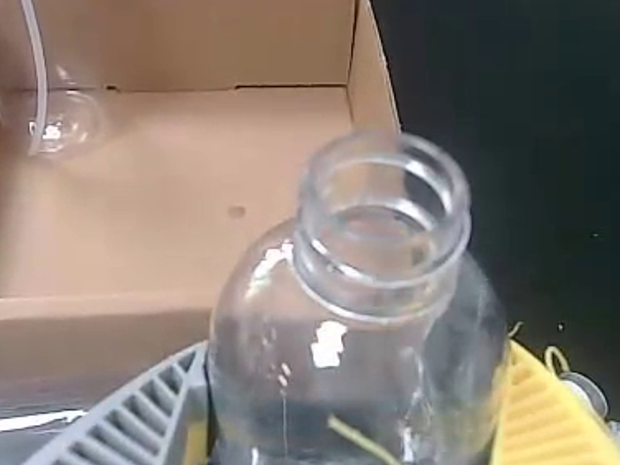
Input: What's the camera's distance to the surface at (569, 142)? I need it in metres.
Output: 0.324 m
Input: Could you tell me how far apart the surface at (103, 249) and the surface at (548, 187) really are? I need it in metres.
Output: 0.179 m
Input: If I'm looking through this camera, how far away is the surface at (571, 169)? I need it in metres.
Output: 0.314 m
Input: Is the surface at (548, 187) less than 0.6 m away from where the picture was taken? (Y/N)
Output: Y
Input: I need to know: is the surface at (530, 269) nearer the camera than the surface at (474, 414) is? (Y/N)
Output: N
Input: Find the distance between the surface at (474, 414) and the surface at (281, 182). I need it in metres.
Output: 0.206 m
